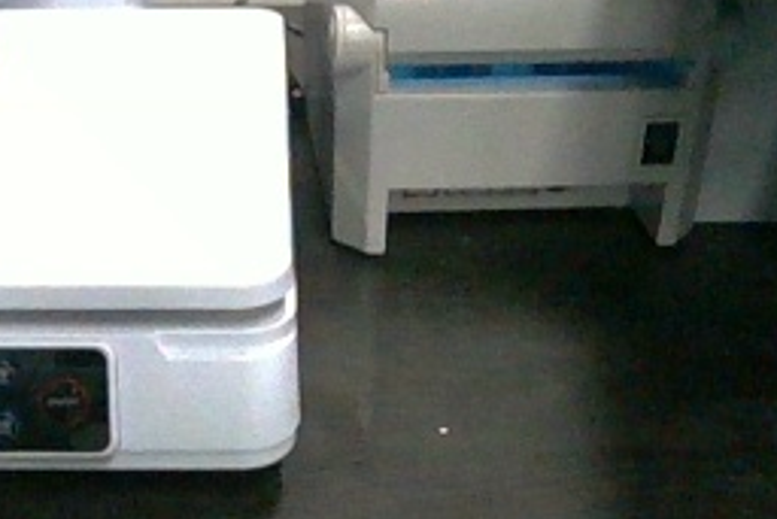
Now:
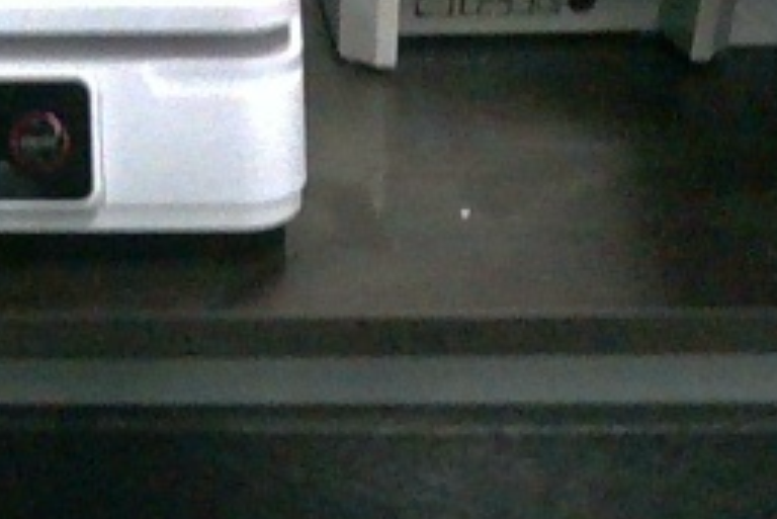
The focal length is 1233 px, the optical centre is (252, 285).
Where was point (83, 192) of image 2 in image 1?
[101, 444]
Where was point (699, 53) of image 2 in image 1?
[664, 239]
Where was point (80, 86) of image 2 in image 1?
[99, 354]
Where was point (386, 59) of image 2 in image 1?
[376, 246]
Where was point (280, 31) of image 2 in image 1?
[275, 305]
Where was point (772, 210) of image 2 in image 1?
[720, 425]
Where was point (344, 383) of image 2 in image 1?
out of view
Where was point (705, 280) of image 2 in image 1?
[655, 507]
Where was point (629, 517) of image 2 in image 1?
out of view
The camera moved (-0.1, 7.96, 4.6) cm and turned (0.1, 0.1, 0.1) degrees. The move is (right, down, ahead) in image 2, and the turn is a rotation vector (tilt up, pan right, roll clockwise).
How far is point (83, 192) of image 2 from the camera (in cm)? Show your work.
In image 1: (101, 444)
Lens distortion: small
Without the rotation = (101, 444) rotated by (-0.1, -0.1, -0.1) degrees = (99, 446)
Parallax in y = 446 - 192 = 254 px
Pixels from centre = 446 - 285 = 161 px
Depth = (focal length * move down - pixels from centre * move ahead) / parallax = (1233 * 7.96 - 161 * 4.6) / 254 = (9814.68 - 740.6) / 254 = 9074.08 / 254 = 35.7 cm
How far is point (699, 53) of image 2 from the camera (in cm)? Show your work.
In image 1: (664, 239)
Lens distortion: small
Without the rotation = (664, 239) rotated by (-0.1, -0.1, -0.1) degrees = (662, 240)
Parallax in y = 240 - 53 = 187 px
Pixels from centre = 240 - 285 = -45 px
Depth = (focal length * move down - pixels from centre * move ahead) / parallax = (1233 * 7.96 - (-45) * 4.6) / 187 = (9814.68 - (-207)) / 187 = 10021.68 / 187 = 53.6 cm
